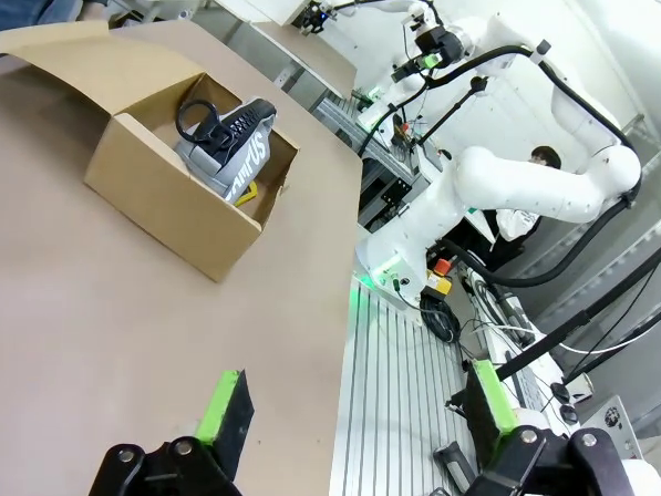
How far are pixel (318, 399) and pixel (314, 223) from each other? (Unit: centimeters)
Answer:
It's about 30.5 cm.
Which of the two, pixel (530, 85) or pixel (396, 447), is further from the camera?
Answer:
Pixel (530, 85) is more distant.
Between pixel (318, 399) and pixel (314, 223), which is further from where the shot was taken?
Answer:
I'd go with pixel (314, 223).
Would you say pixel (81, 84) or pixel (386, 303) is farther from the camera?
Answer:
I think pixel (386, 303).
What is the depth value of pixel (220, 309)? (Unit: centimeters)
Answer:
Estimated at 39.2 cm.
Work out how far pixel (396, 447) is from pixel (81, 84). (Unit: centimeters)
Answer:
I'd say 70.2 cm.
